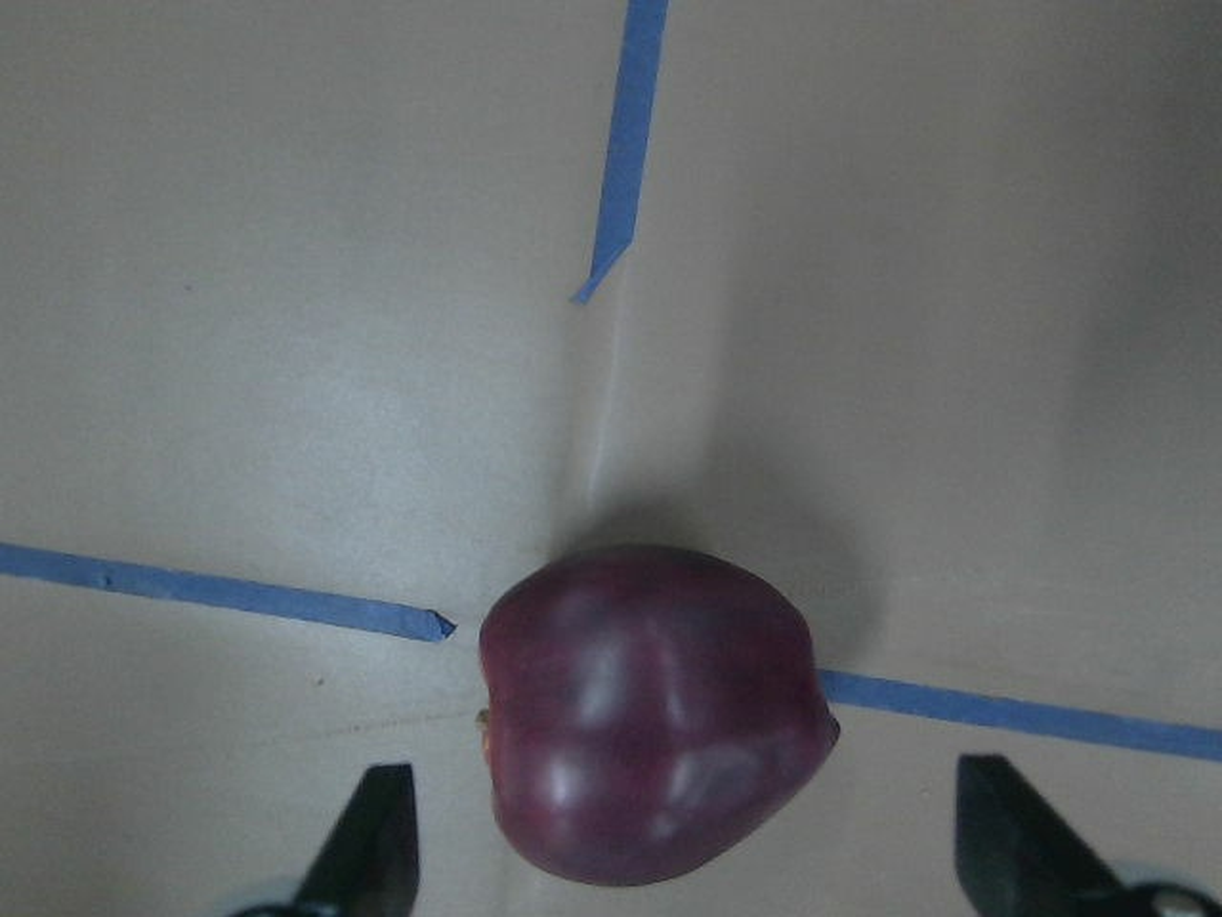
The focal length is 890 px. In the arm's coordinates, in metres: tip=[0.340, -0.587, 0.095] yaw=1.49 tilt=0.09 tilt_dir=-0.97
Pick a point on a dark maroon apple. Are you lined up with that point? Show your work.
Dark maroon apple: pixel (650, 719)
Going straight down, the gripper lands at: (679, 698)
Offset right in the picture ≈ -0.007 m
Offset up in the picture ≈ -0.005 m
Picture right, in the arm's axes = (cos(yaw), sin(yaw)) = (cos(1.49), sin(1.49)) = (0.081, 0.997)
Picture up, in the arm's axes = (-sin(yaw), cos(yaw)) = (-0.997, 0.081)
Move = offset right × picture right + offset up × picture up = -0.007 × (0.081, 0.997) + (-0.005) × (-0.997, 0.081) = (0.004, -0.007) m
Goal = tip + move = (0.340, -0.587) + (0.004, -0.007) = (0.344, -0.594) m
Distance to move = √(0.004² + (-0.007)²) = 0.008 m
Lined up (within 0.02 m)? 0.008 < 0.02, so yes
